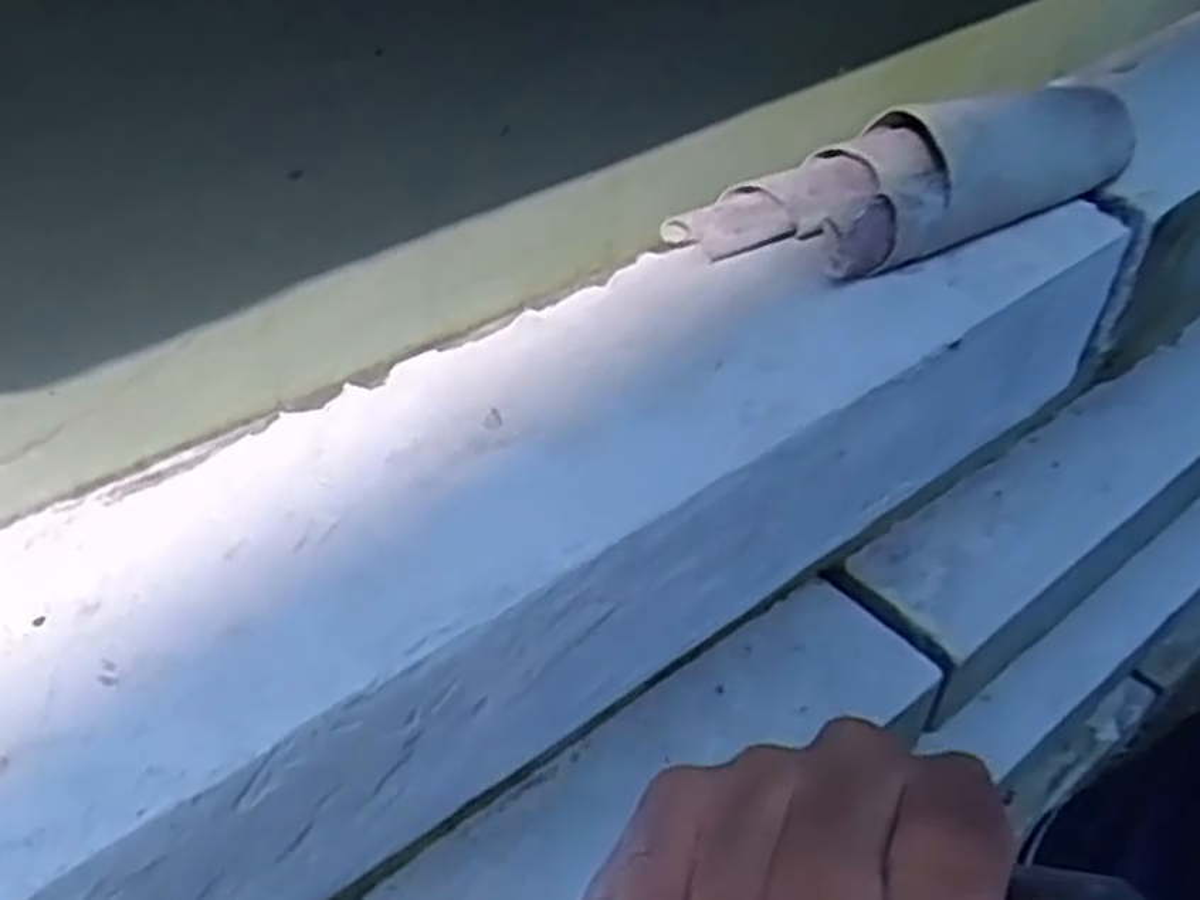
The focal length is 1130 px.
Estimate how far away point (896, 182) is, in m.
0.36
